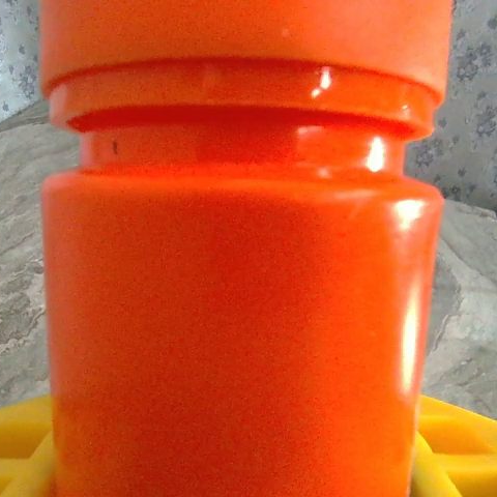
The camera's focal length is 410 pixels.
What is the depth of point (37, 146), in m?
0.546
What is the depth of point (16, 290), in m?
0.364
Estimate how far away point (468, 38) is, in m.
0.510
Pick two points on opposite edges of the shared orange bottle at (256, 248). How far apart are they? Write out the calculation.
True size ≈ 5.1 cm
Edges: (45, 248), (435, 248)
Size in the image = 435 − 45 = 390 px
